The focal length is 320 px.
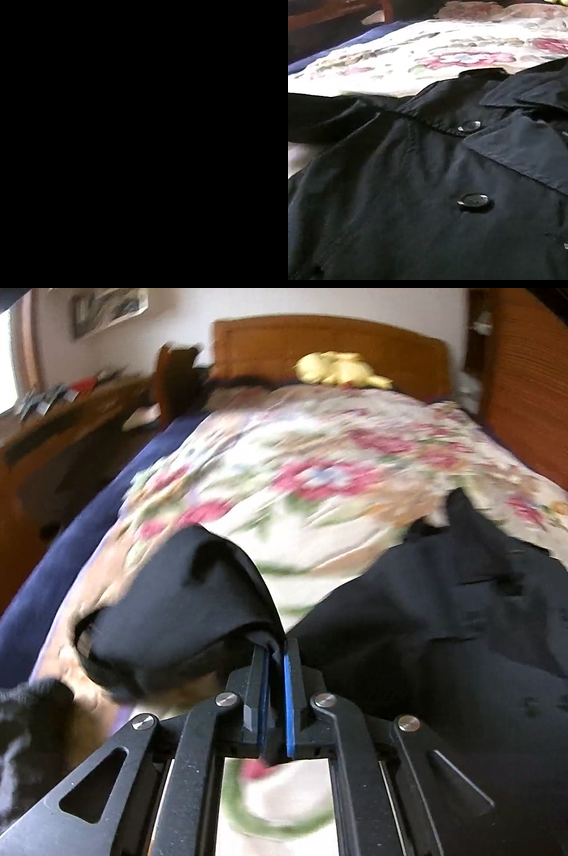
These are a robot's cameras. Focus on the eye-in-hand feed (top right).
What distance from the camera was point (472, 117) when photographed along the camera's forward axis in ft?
1.104

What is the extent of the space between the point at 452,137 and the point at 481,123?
0.038m

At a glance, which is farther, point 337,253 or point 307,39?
point 307,39

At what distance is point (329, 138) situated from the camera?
0.352m

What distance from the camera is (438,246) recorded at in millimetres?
177

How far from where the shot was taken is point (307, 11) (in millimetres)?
1373

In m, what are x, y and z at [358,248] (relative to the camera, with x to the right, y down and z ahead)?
(-0.043, 0.065, 0.182)

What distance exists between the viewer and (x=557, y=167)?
0.764ft

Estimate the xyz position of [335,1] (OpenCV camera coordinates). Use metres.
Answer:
(-0.489, -0.742, 1.512)

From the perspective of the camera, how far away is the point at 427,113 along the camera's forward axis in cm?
34.5

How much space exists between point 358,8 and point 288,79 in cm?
117.9

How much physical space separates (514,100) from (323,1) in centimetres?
142.2

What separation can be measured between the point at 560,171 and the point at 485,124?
107 millimetres

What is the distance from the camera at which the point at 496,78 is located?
1.423 ft

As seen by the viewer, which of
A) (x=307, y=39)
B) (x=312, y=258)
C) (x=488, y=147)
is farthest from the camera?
(x=307, y=39)

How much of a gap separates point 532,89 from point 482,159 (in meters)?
0.154

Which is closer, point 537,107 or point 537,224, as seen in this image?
point 537,224

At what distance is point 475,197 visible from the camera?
0.215 meters

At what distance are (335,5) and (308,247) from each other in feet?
5.261

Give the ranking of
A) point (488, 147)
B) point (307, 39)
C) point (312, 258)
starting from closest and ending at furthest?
point (312, 258) < point (488, 147) < point (307, 39)

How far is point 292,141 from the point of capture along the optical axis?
0.369 m

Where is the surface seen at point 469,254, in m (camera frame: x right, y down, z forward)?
(0.023, 0.064, 0.169)

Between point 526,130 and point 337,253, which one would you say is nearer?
point 337,253
